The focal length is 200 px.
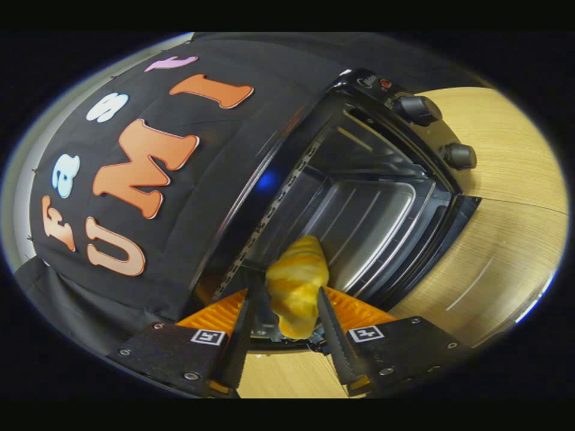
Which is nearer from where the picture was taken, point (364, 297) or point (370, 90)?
point (370, 90)

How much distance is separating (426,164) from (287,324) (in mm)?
202

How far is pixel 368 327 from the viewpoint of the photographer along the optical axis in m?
0.069

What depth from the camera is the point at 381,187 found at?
213 millimetres

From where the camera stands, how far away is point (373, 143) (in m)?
0.156

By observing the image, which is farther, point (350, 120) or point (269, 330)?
point (269, 330)

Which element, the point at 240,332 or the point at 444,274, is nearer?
the point at 240,332

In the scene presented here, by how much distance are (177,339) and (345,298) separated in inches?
4.27

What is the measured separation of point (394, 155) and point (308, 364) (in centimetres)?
33.5

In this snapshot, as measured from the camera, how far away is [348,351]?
0.189ft

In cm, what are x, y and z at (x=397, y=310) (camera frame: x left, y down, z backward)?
(-12.6, 12.2, -17.1)

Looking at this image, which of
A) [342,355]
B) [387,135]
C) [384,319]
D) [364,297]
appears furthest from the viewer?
[364,297]

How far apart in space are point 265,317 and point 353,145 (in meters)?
0.270

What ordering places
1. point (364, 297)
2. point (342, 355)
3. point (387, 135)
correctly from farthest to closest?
point (364, 297) → point (387, 135) → point (342, 355)

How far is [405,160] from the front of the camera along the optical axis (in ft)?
0.489

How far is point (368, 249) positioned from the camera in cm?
18.5

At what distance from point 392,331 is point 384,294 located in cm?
12.9

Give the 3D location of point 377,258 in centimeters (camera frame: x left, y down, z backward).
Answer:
(-8.9, 4.8, -17.5)

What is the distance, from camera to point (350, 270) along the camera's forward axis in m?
0.193

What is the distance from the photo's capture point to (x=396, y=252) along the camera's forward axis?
173 mm

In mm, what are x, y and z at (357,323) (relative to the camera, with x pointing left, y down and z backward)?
(-38, 65, -83)

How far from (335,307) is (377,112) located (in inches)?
6.32

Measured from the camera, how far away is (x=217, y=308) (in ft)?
0.340
